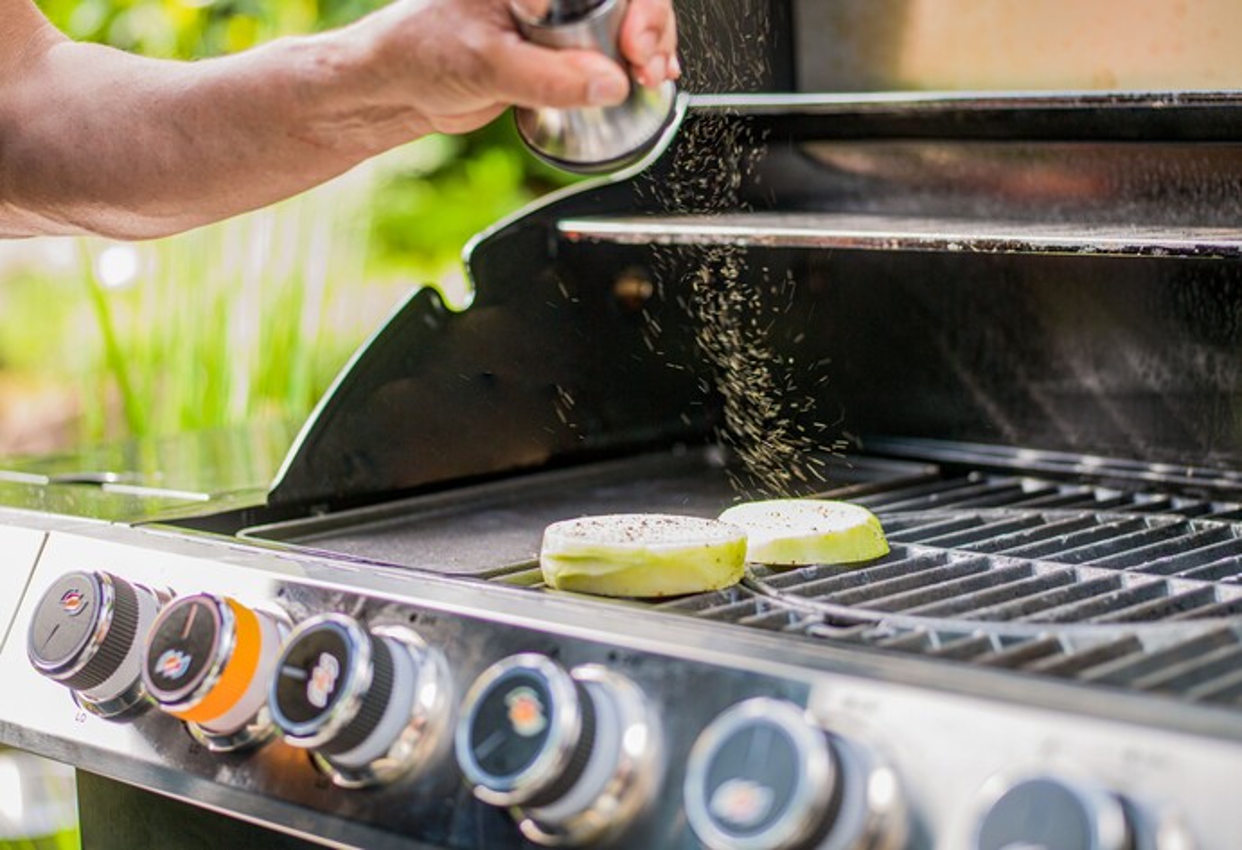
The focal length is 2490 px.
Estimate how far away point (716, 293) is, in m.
1.323
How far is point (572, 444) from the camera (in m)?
1.332
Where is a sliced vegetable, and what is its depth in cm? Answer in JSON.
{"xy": [642, 554], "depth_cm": 103.6}
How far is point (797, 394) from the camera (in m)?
1.318
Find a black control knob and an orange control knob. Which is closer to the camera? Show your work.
Black control knob: at (559, 748), depth: about 85.7 cm
Orange control knob: at (214, 667), depth: about 97.3 cm
Comparison: 85.7 < 97.3
Closer to the camera: black control knob
